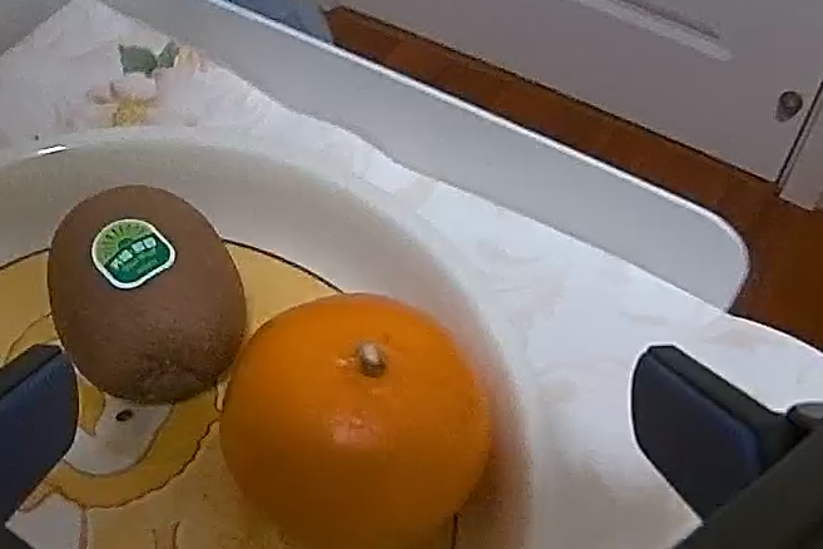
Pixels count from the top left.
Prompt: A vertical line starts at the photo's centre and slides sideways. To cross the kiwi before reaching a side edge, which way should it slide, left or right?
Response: left

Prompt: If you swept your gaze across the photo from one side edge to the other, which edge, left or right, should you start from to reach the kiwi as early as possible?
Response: left

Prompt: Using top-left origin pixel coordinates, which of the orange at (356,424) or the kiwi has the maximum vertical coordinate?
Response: the orange

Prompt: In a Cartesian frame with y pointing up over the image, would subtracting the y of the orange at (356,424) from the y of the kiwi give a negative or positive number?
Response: positive

